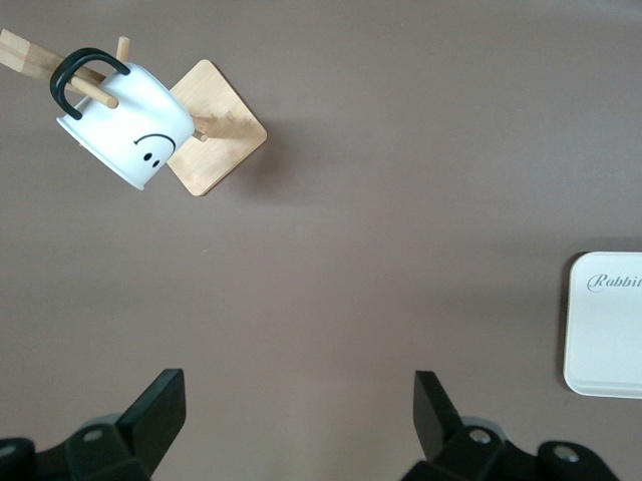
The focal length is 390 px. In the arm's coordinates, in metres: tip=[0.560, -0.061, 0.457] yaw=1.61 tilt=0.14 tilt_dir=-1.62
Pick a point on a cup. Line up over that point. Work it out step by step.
Cup: pixel (134, 137)
Spot straight below the gripper: (358, 260)
Error right in the image ~ -0.182 m
Error up in the image ~ 0.148 m
Image right, in the arm's axes = (cos(yaw), sin(yaw)) = (cos(1.61), sin(1.61)) = (-0.039, 0.999)
Image up, in the arm's axes = (-sin(yaw), cos(yaw)) = (-0.999, -0.039)
Move = error right * image right + error up * image up = -0.182 * (-0.039, 0.999) + 0.148 * (-0.999, -0.039) = (-0.141, -0.188) m
New position = tip + move = (0.560, -0.061) + (-0.141, -0.188) = (0.419, -0.249) m
Length of the move = sqrt((-0.141)**2 + (-0.188)**2) = 0.235 m
Lined up to begin with (within 0.02 m)? 0.235 >= 0.02, so no
